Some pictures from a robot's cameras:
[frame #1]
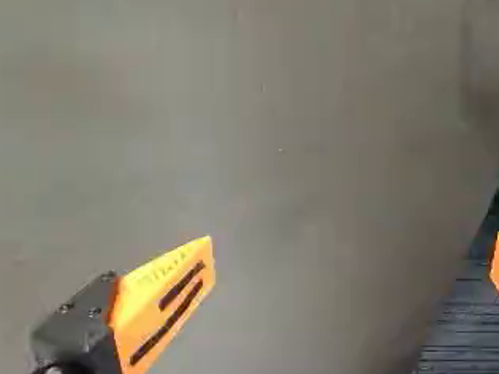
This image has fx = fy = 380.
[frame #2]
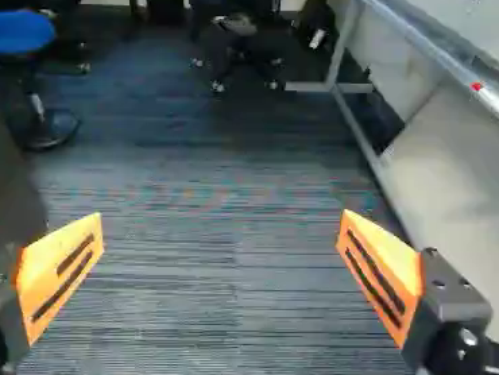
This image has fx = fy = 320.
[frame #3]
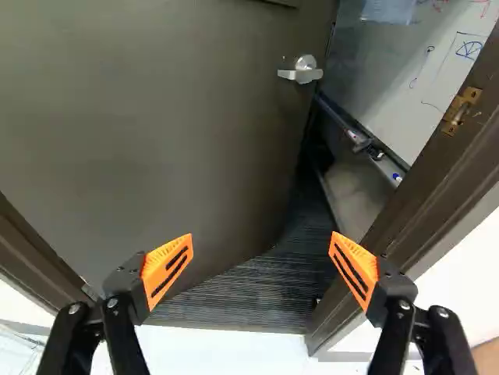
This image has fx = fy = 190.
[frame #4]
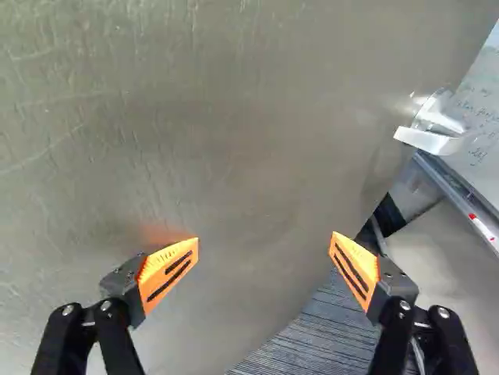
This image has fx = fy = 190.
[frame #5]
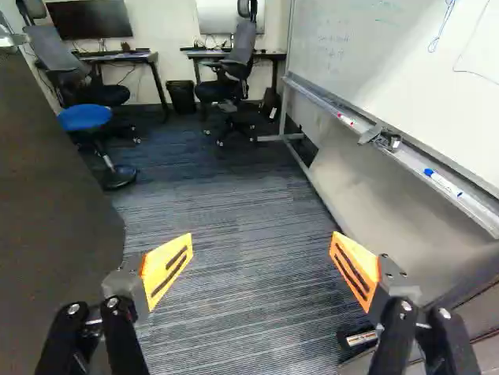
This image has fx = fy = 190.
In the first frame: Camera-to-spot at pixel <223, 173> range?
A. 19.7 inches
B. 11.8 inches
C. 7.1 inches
B.
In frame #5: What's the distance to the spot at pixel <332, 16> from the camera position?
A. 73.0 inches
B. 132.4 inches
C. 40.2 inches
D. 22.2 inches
C.
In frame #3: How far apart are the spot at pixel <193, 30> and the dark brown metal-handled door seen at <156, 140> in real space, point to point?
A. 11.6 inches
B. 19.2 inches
A.
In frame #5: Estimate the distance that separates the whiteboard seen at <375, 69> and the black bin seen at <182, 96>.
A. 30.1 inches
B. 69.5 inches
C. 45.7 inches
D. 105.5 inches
D.
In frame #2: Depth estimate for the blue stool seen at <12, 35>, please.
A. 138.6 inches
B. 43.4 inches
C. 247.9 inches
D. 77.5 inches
B.
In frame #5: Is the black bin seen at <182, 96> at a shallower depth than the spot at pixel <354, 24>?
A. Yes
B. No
B.
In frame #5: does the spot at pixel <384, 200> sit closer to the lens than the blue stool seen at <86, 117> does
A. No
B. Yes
B.
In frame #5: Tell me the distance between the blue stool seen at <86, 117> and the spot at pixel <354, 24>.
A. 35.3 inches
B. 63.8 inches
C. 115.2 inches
B.
